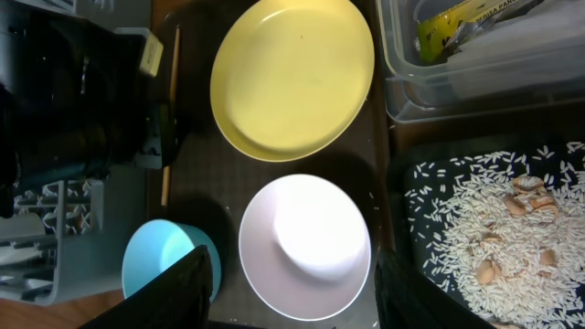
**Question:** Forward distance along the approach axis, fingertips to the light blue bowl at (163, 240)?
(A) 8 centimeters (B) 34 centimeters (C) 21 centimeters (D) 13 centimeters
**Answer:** C

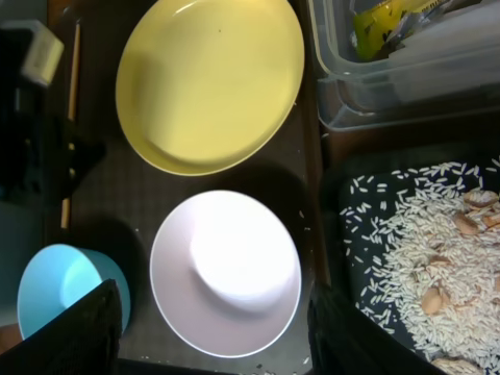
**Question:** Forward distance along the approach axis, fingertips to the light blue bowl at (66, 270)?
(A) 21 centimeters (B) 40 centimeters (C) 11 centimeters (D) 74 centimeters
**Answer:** A

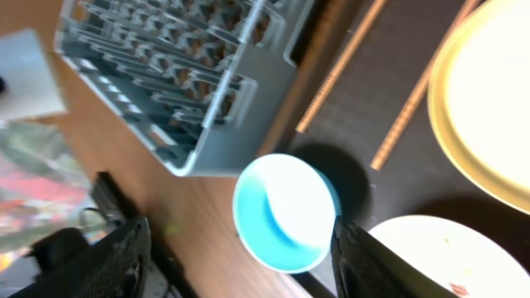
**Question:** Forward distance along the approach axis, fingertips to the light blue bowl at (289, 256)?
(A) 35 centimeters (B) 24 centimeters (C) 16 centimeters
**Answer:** C

